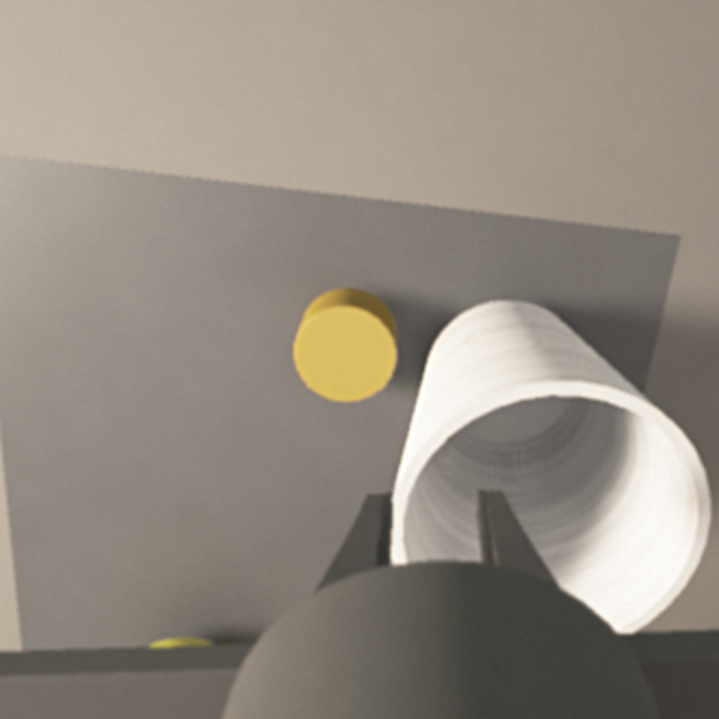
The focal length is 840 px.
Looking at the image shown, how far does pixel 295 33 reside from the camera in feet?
0.815

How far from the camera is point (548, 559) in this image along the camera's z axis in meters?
0.231

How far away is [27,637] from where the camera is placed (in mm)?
329

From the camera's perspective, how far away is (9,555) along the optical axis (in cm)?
31.6

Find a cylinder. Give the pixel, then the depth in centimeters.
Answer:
(347, 345), 25.9 centimeters

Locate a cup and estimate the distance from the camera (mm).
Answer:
(551, 464), 266 mm

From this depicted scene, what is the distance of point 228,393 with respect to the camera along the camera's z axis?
0.947ft

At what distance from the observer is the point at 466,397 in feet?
0.615

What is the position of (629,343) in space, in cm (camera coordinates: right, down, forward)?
(9.0, -0.5, 27.5)

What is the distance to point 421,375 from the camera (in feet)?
0.928

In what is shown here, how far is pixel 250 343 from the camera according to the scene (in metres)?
0.282

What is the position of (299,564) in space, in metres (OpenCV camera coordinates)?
(-0.021, 0.076, 0.312)
